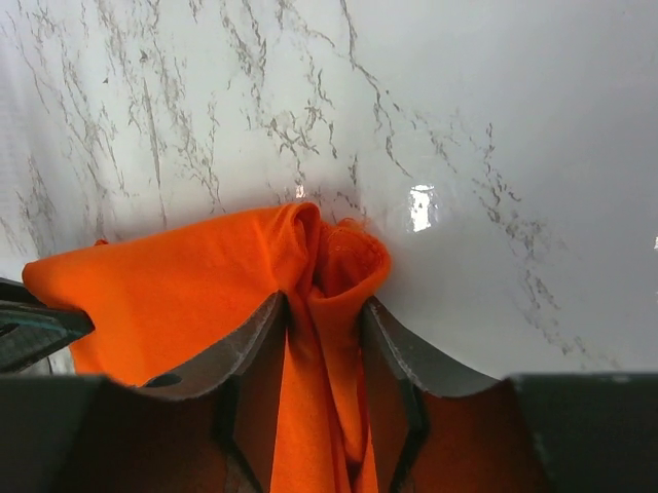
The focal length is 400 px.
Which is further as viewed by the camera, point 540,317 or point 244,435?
point 540,317

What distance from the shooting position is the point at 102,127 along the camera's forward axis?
0.23 m

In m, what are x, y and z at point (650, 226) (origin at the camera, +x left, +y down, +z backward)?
(-0.081, -0.005, -0.100)

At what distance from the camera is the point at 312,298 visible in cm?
13.9

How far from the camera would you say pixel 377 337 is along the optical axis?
0.10 metres

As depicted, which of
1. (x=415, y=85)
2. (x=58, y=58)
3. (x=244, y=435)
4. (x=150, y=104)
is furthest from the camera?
(x=58, y=58)

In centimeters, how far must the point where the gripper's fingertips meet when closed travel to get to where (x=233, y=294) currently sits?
4.2

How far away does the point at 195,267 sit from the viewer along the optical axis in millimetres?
173

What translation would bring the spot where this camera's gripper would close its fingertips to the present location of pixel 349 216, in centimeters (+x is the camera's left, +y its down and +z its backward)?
(-1.0, -3.2, 0.1)

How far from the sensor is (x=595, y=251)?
4.23 inches

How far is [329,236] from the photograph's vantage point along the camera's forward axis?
0.15 metres

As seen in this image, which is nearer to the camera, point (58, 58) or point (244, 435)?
point (244, 435)

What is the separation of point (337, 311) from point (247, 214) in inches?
2.18

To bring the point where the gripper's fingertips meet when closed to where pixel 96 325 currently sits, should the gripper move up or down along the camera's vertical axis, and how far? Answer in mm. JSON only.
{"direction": "down", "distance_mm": 23}

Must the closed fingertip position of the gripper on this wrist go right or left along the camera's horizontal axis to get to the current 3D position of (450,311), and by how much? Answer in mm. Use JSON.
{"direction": "right", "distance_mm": 43}

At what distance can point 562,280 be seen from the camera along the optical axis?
0.372ft

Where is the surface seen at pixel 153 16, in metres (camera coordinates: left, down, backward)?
(0.079, -0.105, -0.181)

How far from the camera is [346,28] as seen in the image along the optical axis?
132 mm

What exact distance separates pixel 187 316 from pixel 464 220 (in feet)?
0.42

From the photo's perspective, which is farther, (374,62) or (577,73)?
(374,62)

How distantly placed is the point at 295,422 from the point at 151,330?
0.09m

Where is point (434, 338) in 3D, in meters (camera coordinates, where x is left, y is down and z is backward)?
(-0.038, 0.032, -0.141)

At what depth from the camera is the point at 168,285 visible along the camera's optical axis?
18.3 centimetres

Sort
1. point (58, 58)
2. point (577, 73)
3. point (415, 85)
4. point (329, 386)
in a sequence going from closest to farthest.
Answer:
point (577, 73), point (415, 85), point (329, 386), point (58, 58)

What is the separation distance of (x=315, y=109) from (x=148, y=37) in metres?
0.10

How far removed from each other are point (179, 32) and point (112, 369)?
0.607ft

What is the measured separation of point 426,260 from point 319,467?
0.09 m
